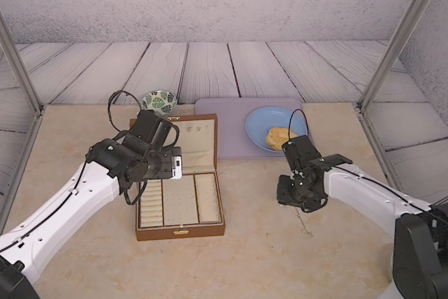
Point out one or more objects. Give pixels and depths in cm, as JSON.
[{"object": "green leaf pattern bowl", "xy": [162, 101], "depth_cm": 121.7}]
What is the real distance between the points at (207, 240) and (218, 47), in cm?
57.8
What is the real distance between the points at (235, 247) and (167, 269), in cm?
18.6
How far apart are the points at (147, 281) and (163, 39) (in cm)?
68.7
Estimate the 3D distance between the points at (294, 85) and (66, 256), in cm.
90.1
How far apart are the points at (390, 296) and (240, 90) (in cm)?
79.9
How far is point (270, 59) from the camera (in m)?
1.123
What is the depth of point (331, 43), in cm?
108.3
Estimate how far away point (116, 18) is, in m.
1.023
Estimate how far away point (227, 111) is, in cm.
122.0
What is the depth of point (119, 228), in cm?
94.2
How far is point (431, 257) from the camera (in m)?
0.459
